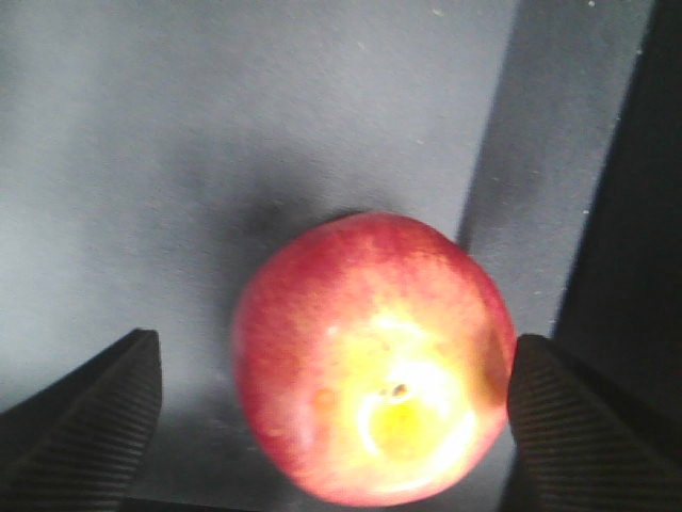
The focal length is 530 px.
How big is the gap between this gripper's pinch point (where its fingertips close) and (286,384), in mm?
17

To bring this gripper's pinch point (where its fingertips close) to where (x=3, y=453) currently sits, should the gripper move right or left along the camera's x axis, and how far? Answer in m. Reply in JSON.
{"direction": "left", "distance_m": 0.044}

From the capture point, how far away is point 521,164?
0.19 meters

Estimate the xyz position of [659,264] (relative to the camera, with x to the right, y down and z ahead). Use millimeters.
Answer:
(103, 8, 174)

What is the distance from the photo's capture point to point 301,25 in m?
0.17

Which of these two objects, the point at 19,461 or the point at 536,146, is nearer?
the point at 19,461

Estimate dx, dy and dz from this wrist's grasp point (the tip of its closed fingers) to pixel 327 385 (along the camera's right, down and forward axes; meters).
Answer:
(-0.003, 0.005, 0.005)

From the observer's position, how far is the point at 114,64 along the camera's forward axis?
169 mm

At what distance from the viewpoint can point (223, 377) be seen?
19.8 cm

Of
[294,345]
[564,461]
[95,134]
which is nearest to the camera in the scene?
[564,461]

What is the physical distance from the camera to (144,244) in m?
0.18

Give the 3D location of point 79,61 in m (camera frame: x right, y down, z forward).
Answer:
(-0.082, -0.056, 0.167)

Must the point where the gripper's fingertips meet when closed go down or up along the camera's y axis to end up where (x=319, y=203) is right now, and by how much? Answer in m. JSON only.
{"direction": "up", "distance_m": 0.043}

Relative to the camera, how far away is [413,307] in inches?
5.07

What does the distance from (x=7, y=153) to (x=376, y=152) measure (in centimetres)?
12.0

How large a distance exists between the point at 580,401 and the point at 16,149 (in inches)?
6.89

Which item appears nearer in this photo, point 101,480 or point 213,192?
point 101,480

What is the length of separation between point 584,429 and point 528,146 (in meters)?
0.13

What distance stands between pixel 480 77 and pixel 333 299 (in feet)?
0.33

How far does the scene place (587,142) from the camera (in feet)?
0.64

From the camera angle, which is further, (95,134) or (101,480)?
(95,134)

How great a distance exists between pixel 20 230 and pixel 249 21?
0.10 meters

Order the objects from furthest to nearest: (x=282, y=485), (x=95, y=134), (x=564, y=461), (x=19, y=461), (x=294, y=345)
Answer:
(x=282, y=485) → (x=95, y=134) → (x=294, y=345) → (x=564, y=461) → (x=19, y=461)

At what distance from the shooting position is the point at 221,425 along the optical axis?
20.2cm

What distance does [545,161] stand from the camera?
0.637 feet

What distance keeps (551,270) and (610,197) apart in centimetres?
3.4

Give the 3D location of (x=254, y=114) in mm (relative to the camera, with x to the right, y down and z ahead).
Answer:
(-29, -42, 178)
